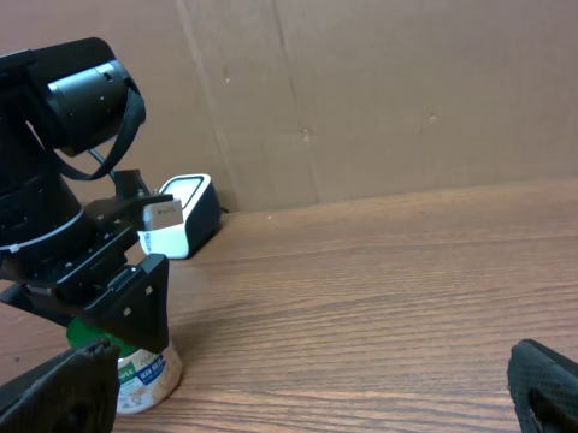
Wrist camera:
Looking at the surface at 123,77 and the surface at 420,48, what sits nearer the lens is the surface at 123,77.
The scene depth at the surface at 58,51 is 10.2 in.
The distance from the camera to the surface at 554,189 is 19.9 in.
Between the surface at 364,28 and the surface at 123,77, the distance is 14.3 in.
